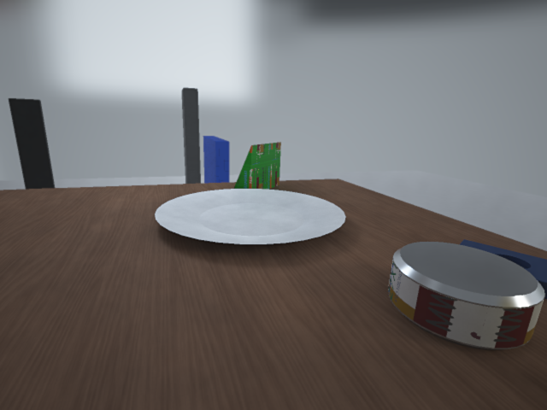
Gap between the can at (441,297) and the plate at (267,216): 7.9 cm
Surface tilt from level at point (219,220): 0°
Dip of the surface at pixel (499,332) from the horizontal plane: 90°
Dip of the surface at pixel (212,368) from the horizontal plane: 0°
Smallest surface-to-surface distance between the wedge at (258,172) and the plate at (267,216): 0.6 cm
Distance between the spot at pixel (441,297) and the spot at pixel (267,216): 24.1 cm
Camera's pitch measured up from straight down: 74°
